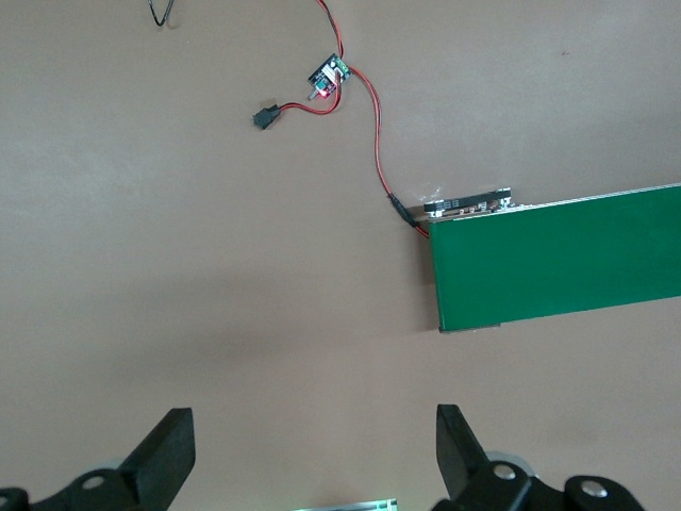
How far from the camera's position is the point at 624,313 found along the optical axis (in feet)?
2.06

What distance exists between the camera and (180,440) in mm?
137

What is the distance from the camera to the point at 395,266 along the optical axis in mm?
614

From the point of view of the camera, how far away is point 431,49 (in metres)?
0.56

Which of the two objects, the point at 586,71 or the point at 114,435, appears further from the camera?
the point at 114,435

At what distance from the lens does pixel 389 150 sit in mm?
583

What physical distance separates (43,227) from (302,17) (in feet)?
1.57

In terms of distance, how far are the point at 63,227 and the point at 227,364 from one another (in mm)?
316

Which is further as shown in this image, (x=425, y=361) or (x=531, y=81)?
(x=425, y=361)

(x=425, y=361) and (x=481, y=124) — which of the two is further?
(x=425, y=361)

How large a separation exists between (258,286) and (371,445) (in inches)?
12.54

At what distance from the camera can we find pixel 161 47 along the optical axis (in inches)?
21.92

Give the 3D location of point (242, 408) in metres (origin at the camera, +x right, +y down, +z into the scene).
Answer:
(-0.163, 0.237, 0.657)

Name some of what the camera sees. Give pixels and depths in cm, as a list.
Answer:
- table (314,448): 67.1 cm

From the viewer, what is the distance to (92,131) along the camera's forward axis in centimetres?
57.8

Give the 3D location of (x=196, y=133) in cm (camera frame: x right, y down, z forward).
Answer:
(-20.8, -17.8, 57.9)

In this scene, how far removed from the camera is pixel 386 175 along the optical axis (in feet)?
1.93

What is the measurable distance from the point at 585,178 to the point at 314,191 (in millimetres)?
391
